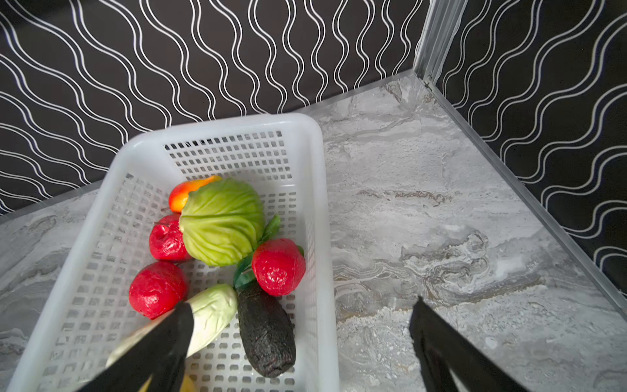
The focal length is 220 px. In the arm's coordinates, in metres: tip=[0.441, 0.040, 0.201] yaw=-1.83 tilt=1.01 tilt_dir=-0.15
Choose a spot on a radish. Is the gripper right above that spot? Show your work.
Radish: pixel (214, 312)
Going straight down, the gripper lands at: (319, 320)
Offset right in the image ≈ -0.117 m
Offset up in the image ≈ 0.009 m
Image right, in the arm's axes = (cos(yaw), sin(yaw)) = (cos(-1.83), sin(-1.83)) = (-0.256, -0.967)
Image up, in the arm's axes = (-sin(yaw), cos(yaw)) = (0.967, -0.256)
Move = offset right × image right + offset up × image up = -0.117 × (-0.256, -0.967) + 0.009 × (0.967, -0.256) = (0.039, 0.111) m
New position = tip + move = (0.441, 0.040) + (0.039, 0.111) = (0.480, 0.151) m
Length of the move = √(0.039² + 0.111²) = 0.118 m
Lined up (within 0.02 m)? 0.118 ≥ 0.02, so no
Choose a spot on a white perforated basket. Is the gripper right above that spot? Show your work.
White perforated basket: pixel (318, 203)
Going straight down, the gripper lands at: (319, 320)
Offset right in the image ≈ 0.004 m
Offset up in the image ≈ 0.091 m
Image right, in the arm's axes = (cos(yaw), sin(yaw)) = (cos(-1.83), sin(-1.83)) = (-0.256, -0.967)
Image up, in the arm's axes = (-sin(yaw), cos(yaw)) = (0.967, -0.256)
Move = offset right × image right + offset up × image up = 0.004 × (-0.256, -0.967) + 0.091 × (0.967, -0.256) = (0.087, -0.027) m
New position = tip + move = (0.441, 0.040) + (0.087, -0.027) = (0.528, 0.013) m
Length of the move = √(0.087² + (-0.027)²) = 0.091 m
Lined up (within 0.02 m)? 0.091 ≥ 0.02, so no
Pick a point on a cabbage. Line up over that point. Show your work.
Cabbage: pixel (220, 220)
Going straight down, the gripper lands at: (319, 320)
Offset right in the image ≈ -0.106 m
Offset up in the image ≈ 0.090 m
Image right, in the arm's axes = (cos(yaw), sin(yaw)) = (cos(-1.83), sin(-1.83)) = (-0.256, -0.967)
Image up, in the arm's axes = (-sin(yaw), cos(yaw)) = (0.967, -0.256)
Move = offset right × image right + offset up × image up = -0.106 × (-0.256, -0.967) + 0.090 × (0.967, -0.256) = (0.114, 0.079) m
New position = tip + move = (0.441, 0.040) + (0.114, 0.079) = (0.555, 0.119) m
Length of the move = √(0.114² + 0.079²) = 0.139 m
Already lined up (within 0.02 m)? 0.139 ≥ 0.02, so no
